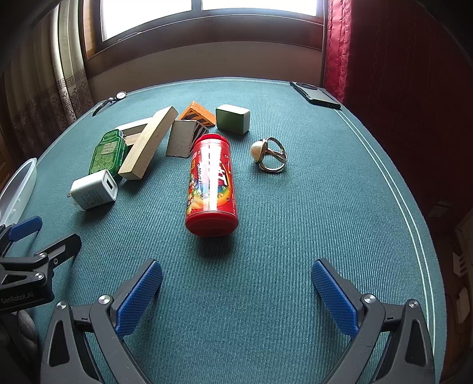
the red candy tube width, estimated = 3.1 cm
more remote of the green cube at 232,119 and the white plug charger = the green cube
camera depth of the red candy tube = 10.8 cm
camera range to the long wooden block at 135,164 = 14.6 cm
